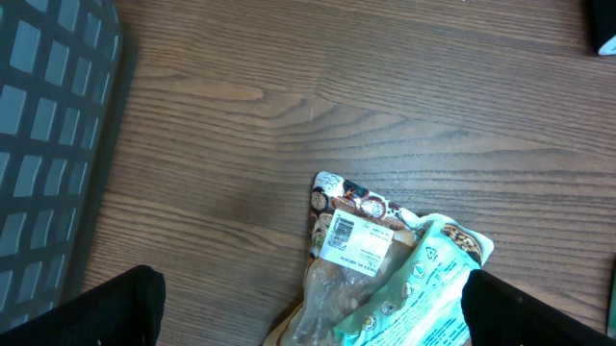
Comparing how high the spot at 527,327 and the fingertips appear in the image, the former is lower.
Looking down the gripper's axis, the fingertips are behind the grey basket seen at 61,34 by 5 in.
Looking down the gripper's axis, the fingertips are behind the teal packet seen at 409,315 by 3 in.
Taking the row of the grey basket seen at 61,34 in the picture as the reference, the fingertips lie below it.
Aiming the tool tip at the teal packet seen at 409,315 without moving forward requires 3 in right and 5 in down.
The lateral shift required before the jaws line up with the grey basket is 6 in left.
